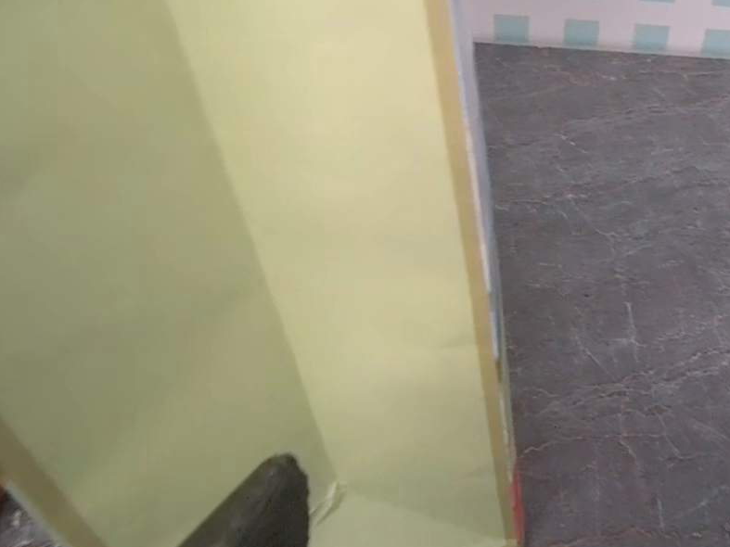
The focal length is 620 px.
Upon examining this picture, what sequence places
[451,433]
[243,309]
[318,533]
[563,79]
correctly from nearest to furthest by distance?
[243,309], [451,433], [318,533], [563,79]

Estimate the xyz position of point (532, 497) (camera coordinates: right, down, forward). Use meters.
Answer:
(0.068, 0.082, 0.256)

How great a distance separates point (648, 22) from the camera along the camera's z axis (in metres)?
0.453

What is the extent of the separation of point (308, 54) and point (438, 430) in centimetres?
11.1

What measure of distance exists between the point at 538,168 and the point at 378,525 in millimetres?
217

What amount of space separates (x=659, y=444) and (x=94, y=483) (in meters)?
0.203

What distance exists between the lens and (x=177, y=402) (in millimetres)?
162

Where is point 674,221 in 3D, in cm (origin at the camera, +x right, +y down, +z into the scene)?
(17.4, -2.5, 32.6)

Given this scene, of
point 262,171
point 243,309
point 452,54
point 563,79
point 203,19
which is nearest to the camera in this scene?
point 452,54

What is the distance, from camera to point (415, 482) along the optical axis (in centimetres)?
21.0

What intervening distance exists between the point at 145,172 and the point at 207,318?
0.125 ft

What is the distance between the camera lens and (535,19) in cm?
47.8

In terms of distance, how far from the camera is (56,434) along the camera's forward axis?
144 millimetres

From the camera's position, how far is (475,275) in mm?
133

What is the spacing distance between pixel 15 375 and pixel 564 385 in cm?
21.2

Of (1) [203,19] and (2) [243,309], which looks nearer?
(1) [203,19]

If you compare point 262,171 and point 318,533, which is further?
point 318,533

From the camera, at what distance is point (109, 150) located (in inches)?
4.80

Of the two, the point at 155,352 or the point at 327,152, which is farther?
the point at 155,352

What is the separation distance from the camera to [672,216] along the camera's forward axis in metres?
0.329

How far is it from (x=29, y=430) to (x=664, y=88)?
1.321ft

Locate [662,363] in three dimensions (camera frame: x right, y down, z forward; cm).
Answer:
(13.8, 4.1, 27.8)

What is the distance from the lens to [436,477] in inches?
8.06
